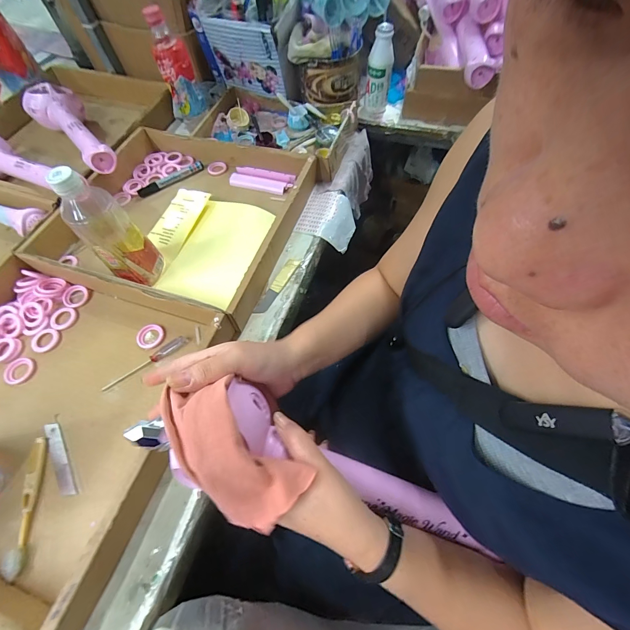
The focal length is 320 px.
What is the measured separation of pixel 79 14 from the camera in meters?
0.638

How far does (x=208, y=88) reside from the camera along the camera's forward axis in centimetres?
70.4

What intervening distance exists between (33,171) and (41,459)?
18.31 inches

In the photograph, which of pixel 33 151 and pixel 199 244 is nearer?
pixel 199 244

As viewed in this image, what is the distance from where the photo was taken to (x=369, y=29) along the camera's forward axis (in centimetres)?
66.2

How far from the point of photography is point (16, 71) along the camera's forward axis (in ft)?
2.303

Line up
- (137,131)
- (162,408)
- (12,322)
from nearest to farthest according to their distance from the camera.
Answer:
(162,408) < (12,322) < (137,131)

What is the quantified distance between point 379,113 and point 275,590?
870mm

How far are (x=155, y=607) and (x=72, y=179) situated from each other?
0.463 meters

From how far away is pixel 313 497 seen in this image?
0.832 ft

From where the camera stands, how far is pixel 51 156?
682mm

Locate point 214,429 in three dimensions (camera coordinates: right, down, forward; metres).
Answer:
(-0.075, 0.086, 0.239)

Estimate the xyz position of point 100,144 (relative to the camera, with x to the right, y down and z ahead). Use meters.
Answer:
(-0.367, -0.292, 0.545)

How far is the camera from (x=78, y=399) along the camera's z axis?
0.424 metres

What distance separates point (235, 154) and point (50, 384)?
1.594ft

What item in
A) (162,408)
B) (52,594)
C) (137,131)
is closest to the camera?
(162,408)

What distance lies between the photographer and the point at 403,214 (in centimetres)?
99.8

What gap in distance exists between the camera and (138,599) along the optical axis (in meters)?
0.320

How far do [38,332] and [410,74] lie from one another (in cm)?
83.7

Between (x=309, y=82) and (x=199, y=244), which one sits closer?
(x=199, y=244)

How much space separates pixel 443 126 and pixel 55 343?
0.809 meters

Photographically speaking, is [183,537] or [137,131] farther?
[137,131]

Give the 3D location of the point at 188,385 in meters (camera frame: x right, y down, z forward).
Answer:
(-0.103, 0.057, 0.258)
